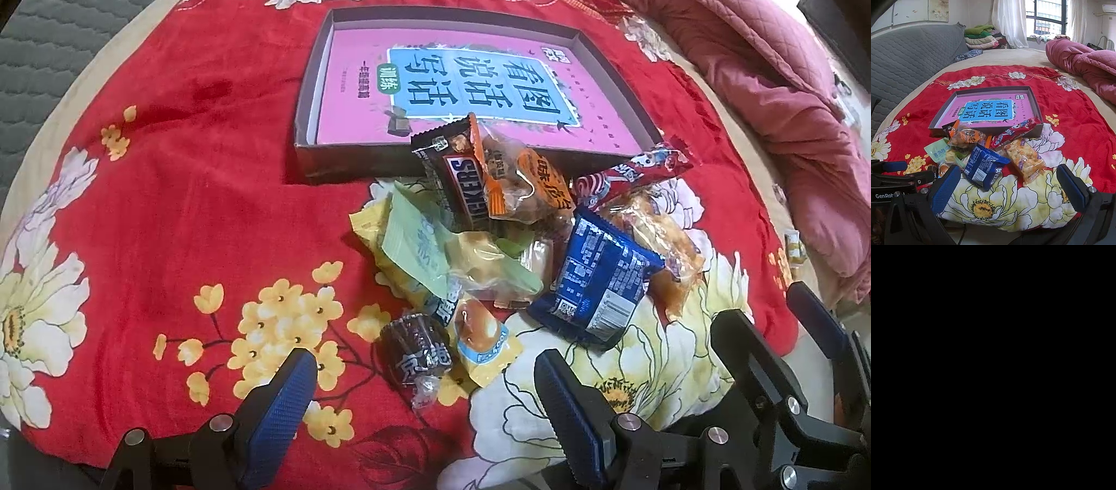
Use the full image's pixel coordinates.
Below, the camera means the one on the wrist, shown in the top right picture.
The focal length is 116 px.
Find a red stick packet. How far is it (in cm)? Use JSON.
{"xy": [1016, 132], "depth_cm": 22.8}
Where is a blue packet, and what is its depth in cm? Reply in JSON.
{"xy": [984, 166], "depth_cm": 17.9}
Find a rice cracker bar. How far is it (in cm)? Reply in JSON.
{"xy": [1024, 160], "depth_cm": 19.6}
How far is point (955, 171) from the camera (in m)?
0.096
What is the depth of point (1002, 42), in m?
1.787
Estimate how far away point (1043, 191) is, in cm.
17.2
